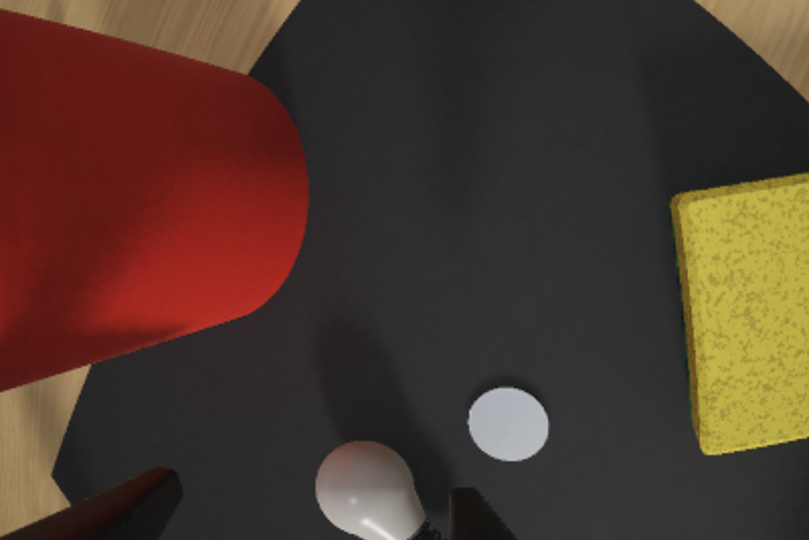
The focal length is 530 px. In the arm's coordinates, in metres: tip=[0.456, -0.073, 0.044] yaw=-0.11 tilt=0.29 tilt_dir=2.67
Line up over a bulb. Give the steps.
Bulb: pixel (381, 506)
Going straight down, the gripper lands at: (387, 421)
Gap right in the picture ≈ 0.009 m
Gap up in the picture ≈ -0.015 m
Picture right, in the arm's axes = (cos(yaw), sin(yaw)) = (cos(-0.11), sin(-0.11)) = (0.994, -0.110)
Picture up, in the arm's axes = (-sin(yaw), cos(yaw)) = (0.110, 0.994)
Move = gap right * picture right + gap up * picture up = 0.009 * (0.994, -0.110) + (-0.015) * (0.110, 0.994) = (0.007, -0.016) m
Target = tip + move = (0.456, -0.073) + (0.007, -0.016) = (0.463, -0.089) m
Length of the move = sqrt(0.007^2 + (-0.016)^2) = 0.017 m
Lined up already (within 0.02 m)? 0.017 < 0.02, so yes
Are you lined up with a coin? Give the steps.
Coin: pixel (508, 423)
Going straight down, the gripper lands at: (387, 421)
Gap right in the picture ≈ 0.040 m
Gap up in the picture ≈ 0.004 m
Picture right, in the arm's axes = (cos(yaw), sin(yaw)) = (cos(-0.11), sin(-0.11)) = (0.994, -0.110)
Picture up, in the arm's axes = (-sin(yaw), cos(yaw)) = (0.110, 0.994)
Move = gap right * picture right + gap up * picture up = 0.040 * (0.994, -0.110) + 0.004 * (0.110, 0.994) = (0.040, 0.000) m
Target = tip + move = (0.456, -0.073) + (0.040, 0.000) = (0.496, -0.073) m
Length of the move = sqrt(0.040^2 + 0.000^2) = 0.040 m
Lined up (within 0.02 m)? 0.040 >= 0.02, so no
